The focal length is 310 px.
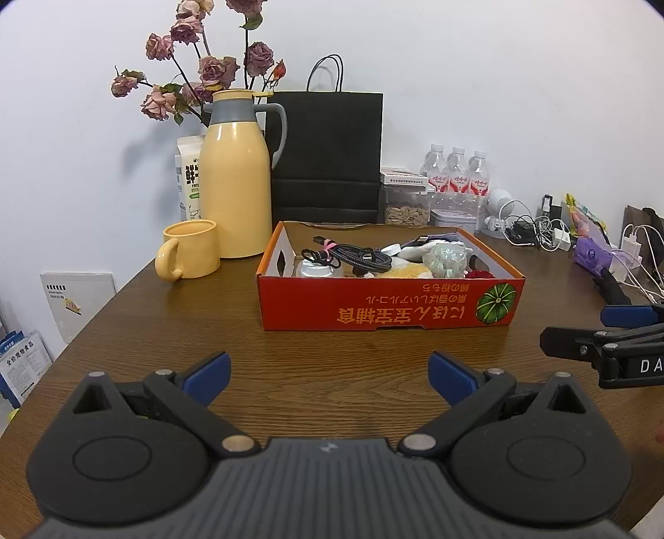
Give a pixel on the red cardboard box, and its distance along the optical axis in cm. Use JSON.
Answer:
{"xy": [390, 305], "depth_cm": 34.2}

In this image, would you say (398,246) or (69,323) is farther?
(69,323)

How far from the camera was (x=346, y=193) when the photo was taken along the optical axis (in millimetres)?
664

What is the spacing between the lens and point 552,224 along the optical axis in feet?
2.464

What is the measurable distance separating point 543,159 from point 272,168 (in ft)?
2.630

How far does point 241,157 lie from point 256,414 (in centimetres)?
42.2

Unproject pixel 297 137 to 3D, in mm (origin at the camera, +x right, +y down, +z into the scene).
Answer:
(-71, -302, 623)

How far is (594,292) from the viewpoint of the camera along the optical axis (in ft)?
1.521

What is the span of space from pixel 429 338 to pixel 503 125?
0.715 m

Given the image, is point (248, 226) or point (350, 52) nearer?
point (248, 226)

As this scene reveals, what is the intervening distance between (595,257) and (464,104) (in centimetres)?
51.8

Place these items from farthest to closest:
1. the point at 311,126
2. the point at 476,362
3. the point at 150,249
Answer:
the point at 150,249 > the point at 311,126 > the point at 476,362

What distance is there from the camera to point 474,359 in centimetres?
30.9

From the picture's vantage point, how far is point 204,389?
0.355 ft

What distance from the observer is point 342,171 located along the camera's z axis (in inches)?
25.43

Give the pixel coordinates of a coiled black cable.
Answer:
[353, 256]

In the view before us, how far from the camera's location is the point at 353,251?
431 mm

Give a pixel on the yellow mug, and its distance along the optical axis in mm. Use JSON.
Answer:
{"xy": [189, 255], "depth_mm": 460}

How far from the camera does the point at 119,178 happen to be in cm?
72.0

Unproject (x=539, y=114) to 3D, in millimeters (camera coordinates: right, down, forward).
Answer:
(626, -487, 675)
